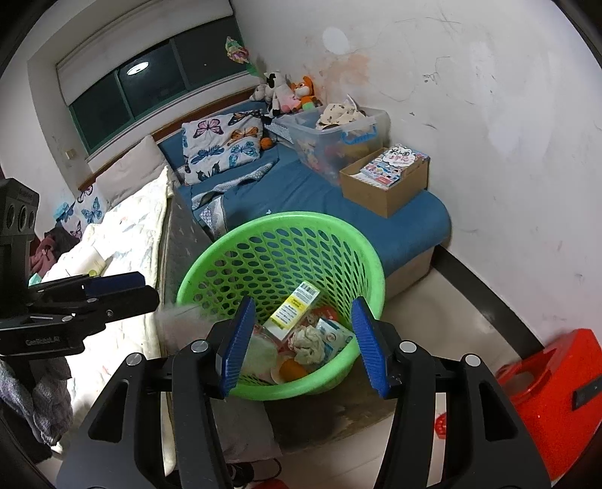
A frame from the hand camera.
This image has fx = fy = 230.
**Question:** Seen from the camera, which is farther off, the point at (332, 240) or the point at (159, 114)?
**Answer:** point at (159, 114)

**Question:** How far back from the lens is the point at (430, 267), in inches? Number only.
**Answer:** 36

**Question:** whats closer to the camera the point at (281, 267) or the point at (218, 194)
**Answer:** point at (281, 267)

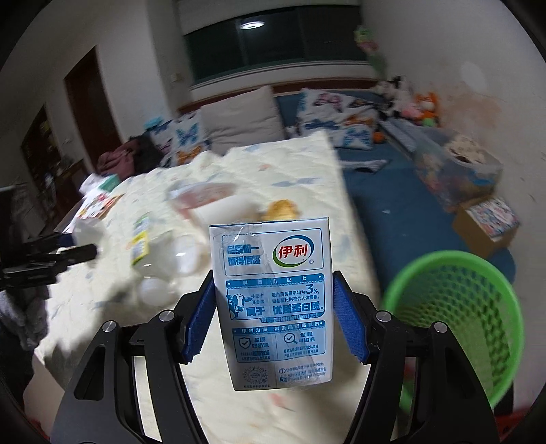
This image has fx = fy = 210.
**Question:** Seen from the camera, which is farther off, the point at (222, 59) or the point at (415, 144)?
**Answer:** point at (222, 59)

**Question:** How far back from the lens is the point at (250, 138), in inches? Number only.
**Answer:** 57

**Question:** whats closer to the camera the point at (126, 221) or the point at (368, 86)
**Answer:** point at (126, 221)

